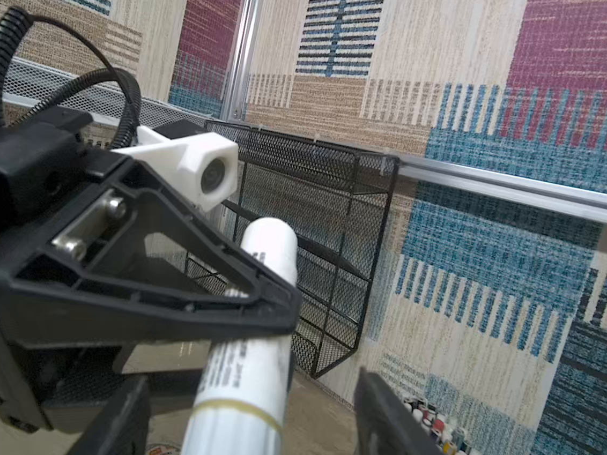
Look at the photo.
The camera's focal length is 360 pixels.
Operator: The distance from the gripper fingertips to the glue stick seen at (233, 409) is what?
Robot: Estimated at 0.6 centimetres.
